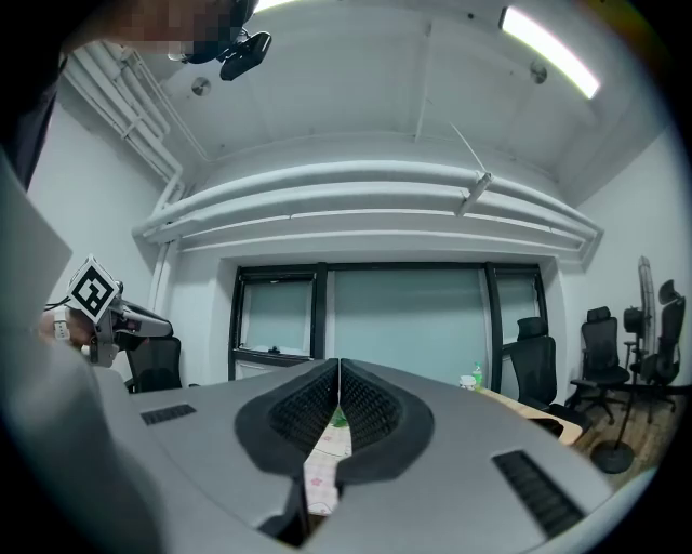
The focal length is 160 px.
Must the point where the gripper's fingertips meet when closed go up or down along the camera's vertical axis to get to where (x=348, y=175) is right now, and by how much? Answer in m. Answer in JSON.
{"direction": "up", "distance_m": 0.588}

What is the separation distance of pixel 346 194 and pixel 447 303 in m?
1.26

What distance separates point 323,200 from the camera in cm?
96.1

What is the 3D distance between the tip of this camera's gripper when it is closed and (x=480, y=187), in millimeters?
1152

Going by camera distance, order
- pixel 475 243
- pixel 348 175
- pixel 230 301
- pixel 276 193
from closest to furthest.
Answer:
pixel 348 175 → pixel 276 193 → pixel 475 243 → pixel 230 301

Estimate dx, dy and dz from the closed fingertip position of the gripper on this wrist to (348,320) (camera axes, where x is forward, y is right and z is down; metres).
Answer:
(1.287, 0.049, 0.316)

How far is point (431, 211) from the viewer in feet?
3.49

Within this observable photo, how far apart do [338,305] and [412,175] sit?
1.12 meters

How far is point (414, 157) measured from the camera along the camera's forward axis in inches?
52.75

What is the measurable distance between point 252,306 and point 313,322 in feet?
2.25

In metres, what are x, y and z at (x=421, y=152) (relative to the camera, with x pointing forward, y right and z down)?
(1.357, 0.803, -1.316)

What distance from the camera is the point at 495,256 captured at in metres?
1.20

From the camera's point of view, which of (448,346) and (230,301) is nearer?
(448,346)

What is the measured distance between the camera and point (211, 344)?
1110 mm

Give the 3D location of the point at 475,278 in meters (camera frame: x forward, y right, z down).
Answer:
(1.372, 1.307, 0.002)

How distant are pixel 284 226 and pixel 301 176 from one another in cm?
54.9

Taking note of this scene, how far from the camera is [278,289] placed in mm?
1531

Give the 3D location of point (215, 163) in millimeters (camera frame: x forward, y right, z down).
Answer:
(1524, -1654, -1479)

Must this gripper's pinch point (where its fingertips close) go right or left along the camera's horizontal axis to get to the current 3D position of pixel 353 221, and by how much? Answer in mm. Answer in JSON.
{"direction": "right", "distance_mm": 76}

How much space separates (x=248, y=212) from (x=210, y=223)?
1.290ft

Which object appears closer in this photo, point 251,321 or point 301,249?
point 301,249

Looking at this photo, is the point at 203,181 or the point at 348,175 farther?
the point at 203,181

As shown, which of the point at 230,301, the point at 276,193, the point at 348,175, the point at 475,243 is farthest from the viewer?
the point at 230,301

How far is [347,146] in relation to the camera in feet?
4.68

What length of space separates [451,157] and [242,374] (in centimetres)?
311.4

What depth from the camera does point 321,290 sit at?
4.581 ft

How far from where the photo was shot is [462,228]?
1.15 meters
